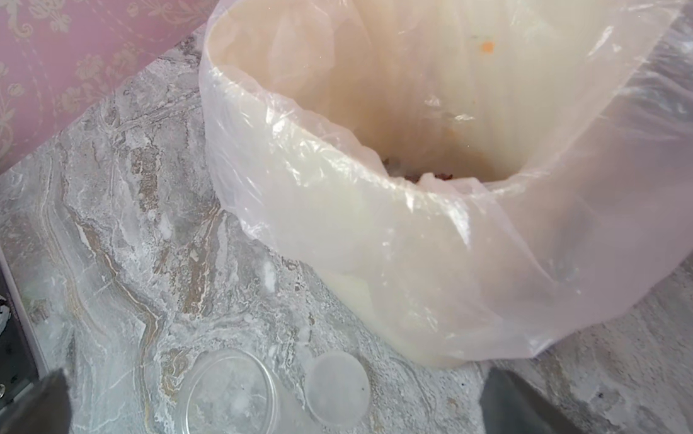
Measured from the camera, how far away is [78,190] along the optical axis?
1.797 feet

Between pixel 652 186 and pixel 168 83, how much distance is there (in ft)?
2.134

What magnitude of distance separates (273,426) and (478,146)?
0.966 feet

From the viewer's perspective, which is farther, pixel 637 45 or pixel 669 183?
pixel 637 45

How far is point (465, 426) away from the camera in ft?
1.231

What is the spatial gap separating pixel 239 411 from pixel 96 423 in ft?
0.473

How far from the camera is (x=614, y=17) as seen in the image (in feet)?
0.684

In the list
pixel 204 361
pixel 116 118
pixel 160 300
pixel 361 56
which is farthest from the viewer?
pixel 116 118

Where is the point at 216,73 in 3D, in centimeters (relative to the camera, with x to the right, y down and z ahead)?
(-7.2, -7.4, 21.9)

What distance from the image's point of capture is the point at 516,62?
325mm

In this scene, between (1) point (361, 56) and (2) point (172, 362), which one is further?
(2) point (172, 362)

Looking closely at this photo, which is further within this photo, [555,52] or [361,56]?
[361,56]

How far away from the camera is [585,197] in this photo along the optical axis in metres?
0.157

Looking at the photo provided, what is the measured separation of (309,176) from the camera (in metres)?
0.186

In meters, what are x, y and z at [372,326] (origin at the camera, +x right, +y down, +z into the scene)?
(0.019, 0.090, 0.413)

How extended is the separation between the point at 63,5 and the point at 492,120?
65.6 centimetres

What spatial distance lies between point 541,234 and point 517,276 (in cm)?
1.5

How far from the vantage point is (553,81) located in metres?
0.314

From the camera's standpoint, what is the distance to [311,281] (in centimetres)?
44.8

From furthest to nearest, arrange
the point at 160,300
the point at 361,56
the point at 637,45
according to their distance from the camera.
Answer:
the point at 160,300 > the point at 361,56 > the point at 637,45

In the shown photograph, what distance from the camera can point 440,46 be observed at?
0.361 m

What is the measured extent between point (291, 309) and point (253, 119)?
268 mm

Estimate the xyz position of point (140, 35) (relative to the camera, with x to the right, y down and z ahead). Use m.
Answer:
(-0.386, -0.315, 0.707)
